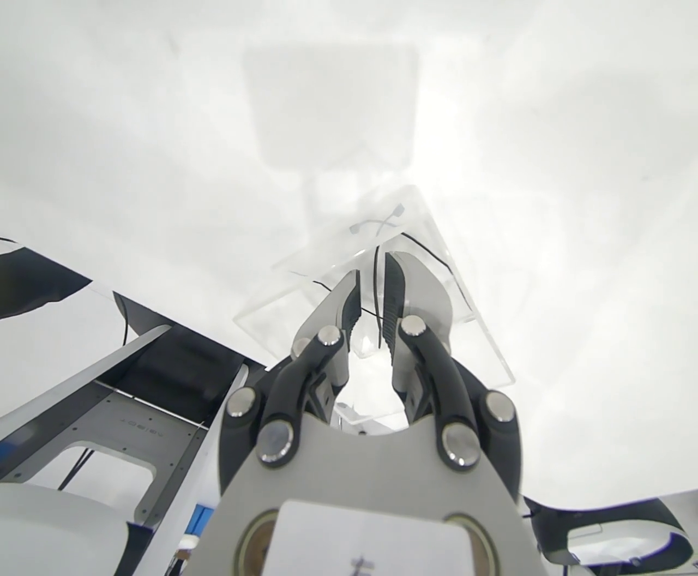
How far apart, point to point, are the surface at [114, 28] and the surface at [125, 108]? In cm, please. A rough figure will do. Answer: around 3 centimeters
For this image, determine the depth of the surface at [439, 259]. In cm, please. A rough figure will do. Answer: around 13 centimeters
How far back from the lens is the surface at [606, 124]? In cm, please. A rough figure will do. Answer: around 10 centimeters
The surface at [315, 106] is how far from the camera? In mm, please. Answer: around 100 millimeters
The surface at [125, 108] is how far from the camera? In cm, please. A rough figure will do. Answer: around 11 centimeters
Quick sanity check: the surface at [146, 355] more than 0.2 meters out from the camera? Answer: yep
